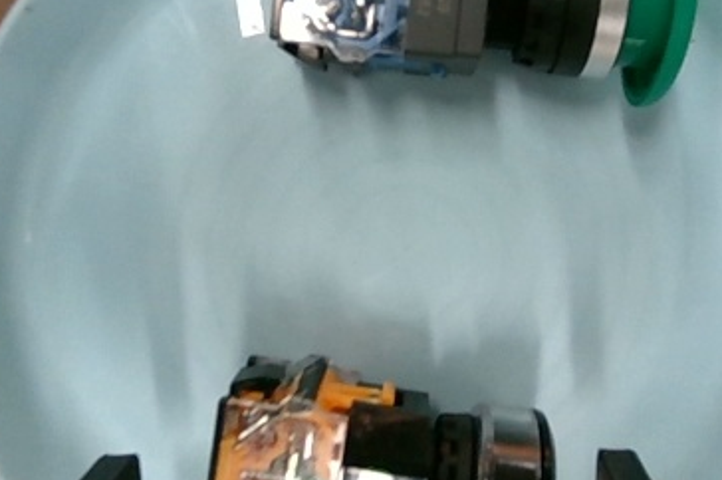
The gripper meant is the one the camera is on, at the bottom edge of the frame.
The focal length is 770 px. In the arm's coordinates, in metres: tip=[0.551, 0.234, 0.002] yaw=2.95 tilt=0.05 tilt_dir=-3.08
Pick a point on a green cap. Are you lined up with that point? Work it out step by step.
Green cap: at (659, 10)
Going straight down, the gripper lands at: (373, 467)
Gap right in the image ≈ 0.055 m
Gap up in the image ≈ 0.093 m
Image right, in the arm's axes = (cos(yaw), sin(yaw)) = (cos(2.95), sin(2.95)) = (-0.982, 0.190)
Image up, in the arm's axes = (-sin(yaw), cos(yaw)) = (-0.190, -0.982)
Move = gap right × image right + gap up × image up = 0.055 × (-0.982, 0.190) + 0.093 × (-0.190, -0.982) = (-0.072, -0.081) m
Goal = tip + move = (0.551, 0.234) + (-0.072, -0.081) = (0.479, 0.153) m
Length of the move = √((-0.072)² + (-0.081)²) = 0.108 m
Lined up (within 0.02 m)? 0.108 ≥ 0.02, so no
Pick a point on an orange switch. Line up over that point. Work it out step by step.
Orange switch: at (356, 477)
Going straight down, the gripper lands at: (373, 467)
Gap right in the image ≈ -0.003 m
Gap up in the image ≈ 0.009 m
Image right, in the arm's axes = (cos(yaw), sin(yaw)) = (cos(2.95), sin(2.95)) = (-0.982, 0.190)
Image up, in the arm's axes = (-sin(yaw), cos(yaw)) = (-0.190, -0.982)
Move = gap right × image right + gap up × image up = -0.003 × (-0.982, 0.190) + 0.009 × (-0.190, -0.982) = (0.001, -0.009) m
Goal = tip + move = (0.551, 0.234) + (0.001, -0.009) = (0.552, 0.225) m
Length of the move = √(0.001² + (-0.009)²) = 0.009 m
Lined up before moving (within 0.02 m)? 0.009 < 0.02, so yes
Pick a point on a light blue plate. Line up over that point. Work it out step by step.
Light blue plate: at (375, 229)
Going straight down, the gripper lands at: (373, 467)
Gap right in the image ≈ 0.001 m
Gap up in the image ≈ 0.050 m
Image right, in the arm's axes = (cos(yaw), sin(yaw)) = (cos(2.95), sin(2.95)) = (-0.982, 0.190)
Image up, in the arm's axes = (-sin(yaw), cos(yaw)) = (-0.190, -0.982)
Move = gap right × image right + gap up × image up = 0.001 × (-0.982, 0.190) + 0.050 × (-0.190, -0.982) = (-0.010, -0.049) m
Goal = tip + move = (0.551, 0.234) + (-0.010, -0.049) = (0.541, 0.185) m
Length of the move = √((-0.010)² + (-0.049)²) = 0.050 m
Lined up before moving (within 0.02 m)? 0.050 ≥ 0.02, so no
